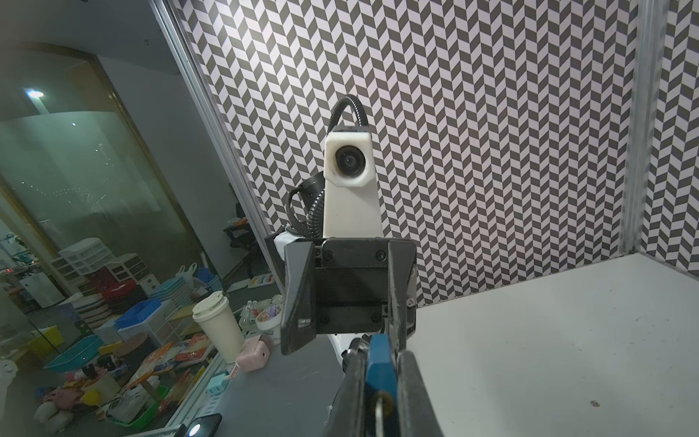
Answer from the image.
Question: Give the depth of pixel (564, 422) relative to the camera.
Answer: 13.3in or so.

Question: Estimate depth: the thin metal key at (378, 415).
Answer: The thin metal key at (378, 415) sits about 2.7in away.

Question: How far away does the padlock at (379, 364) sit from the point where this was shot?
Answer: Around 3.0in.

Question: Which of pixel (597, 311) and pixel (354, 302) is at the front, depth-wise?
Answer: Pixel (354, 302).

